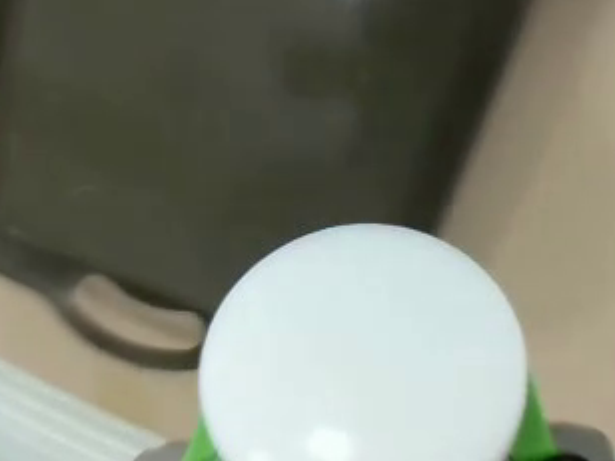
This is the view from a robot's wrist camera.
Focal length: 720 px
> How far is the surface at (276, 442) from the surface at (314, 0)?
Roughly 278 millimetres.
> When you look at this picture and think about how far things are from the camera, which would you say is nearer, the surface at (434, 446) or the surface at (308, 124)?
The surface at (434, 446).
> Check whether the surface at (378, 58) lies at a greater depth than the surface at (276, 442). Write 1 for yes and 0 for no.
1
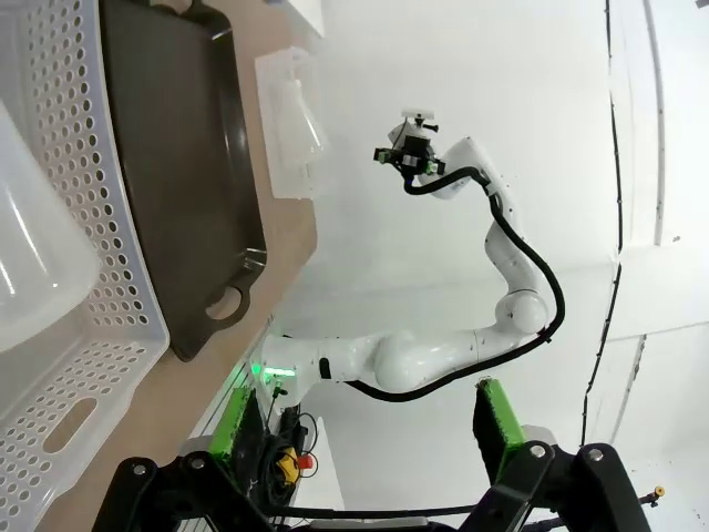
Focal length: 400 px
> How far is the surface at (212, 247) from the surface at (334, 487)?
Roughly 1389 millimetres.
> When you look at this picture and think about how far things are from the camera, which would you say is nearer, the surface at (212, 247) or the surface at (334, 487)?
The surface at (212, 247).
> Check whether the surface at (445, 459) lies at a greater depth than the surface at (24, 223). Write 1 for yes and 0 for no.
1
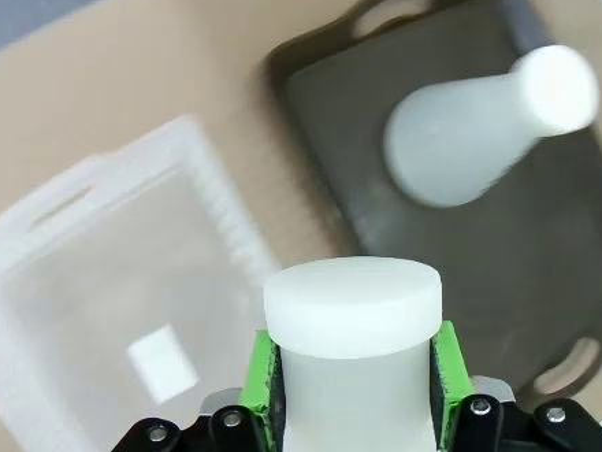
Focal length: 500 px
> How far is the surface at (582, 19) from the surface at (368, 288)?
Roughly 528 millimetres.
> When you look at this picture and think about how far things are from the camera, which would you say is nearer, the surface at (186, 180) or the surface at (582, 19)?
The surface at (186, 180).
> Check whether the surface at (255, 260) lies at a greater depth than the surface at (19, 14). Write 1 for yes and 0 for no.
0
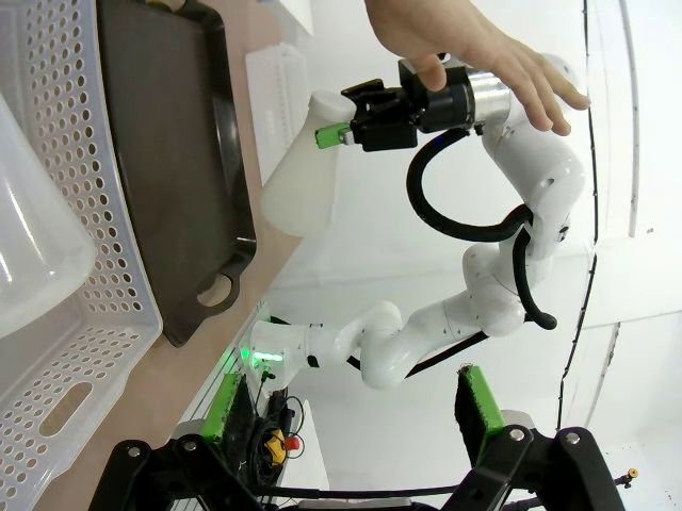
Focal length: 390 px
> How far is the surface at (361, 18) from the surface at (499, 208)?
Roughly 1020 millimetres.
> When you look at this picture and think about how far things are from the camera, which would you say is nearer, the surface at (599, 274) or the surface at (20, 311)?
The surface at (20, 311).
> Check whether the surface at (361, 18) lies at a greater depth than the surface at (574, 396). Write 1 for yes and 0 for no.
0
